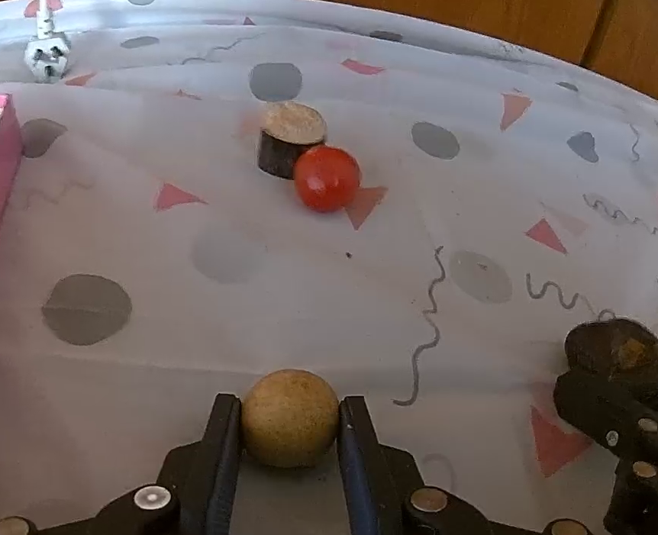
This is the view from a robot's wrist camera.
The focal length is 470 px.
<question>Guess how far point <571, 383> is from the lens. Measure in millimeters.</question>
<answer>148 millimeters from the camera.</answer>
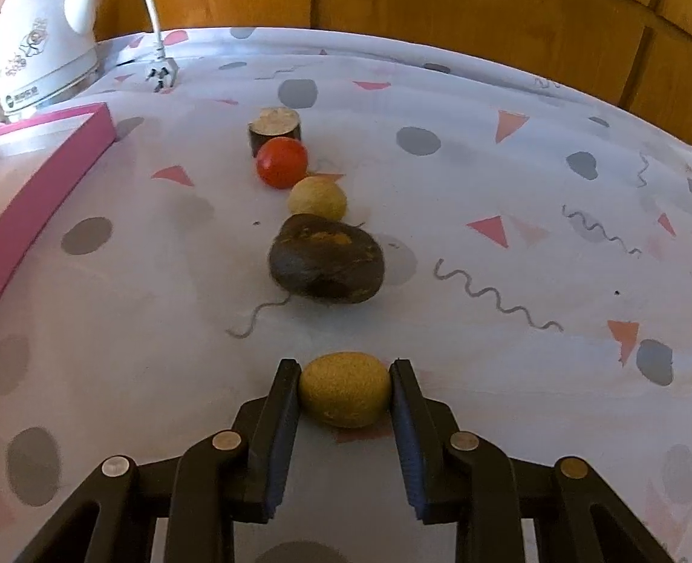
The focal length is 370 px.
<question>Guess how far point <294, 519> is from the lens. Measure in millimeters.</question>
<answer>96 millimeters from the camera.</answer>
